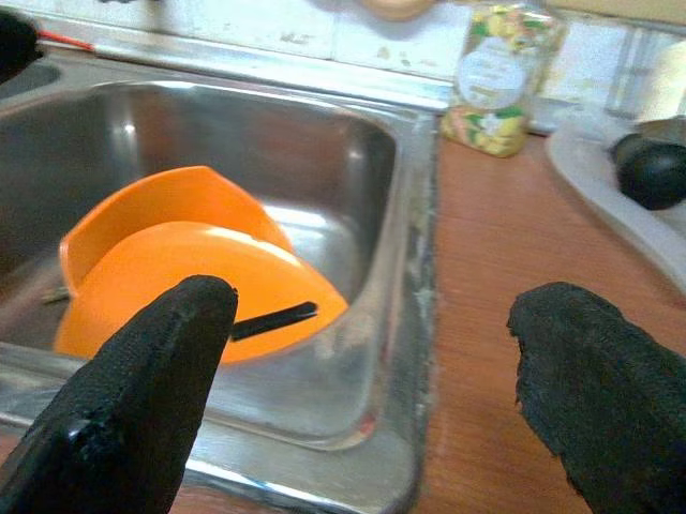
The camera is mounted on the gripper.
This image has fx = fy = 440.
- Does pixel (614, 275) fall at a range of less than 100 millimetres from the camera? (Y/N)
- N
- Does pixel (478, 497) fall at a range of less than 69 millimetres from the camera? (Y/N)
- N
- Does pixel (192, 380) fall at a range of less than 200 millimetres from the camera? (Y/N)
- Y
